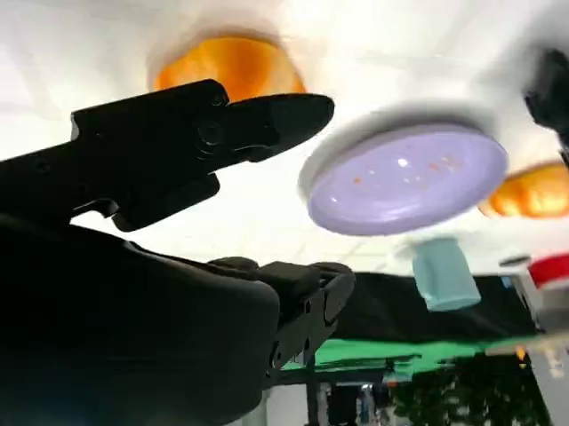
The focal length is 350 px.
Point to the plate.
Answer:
(405, 177)

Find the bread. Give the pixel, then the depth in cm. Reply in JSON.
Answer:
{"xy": [229, 65], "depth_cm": 19.2}

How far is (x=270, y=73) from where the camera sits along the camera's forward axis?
0.655 ft

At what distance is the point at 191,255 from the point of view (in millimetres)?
504

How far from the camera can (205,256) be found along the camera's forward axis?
0.510 m

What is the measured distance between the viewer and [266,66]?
19.8cm

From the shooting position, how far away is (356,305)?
2.451 ft
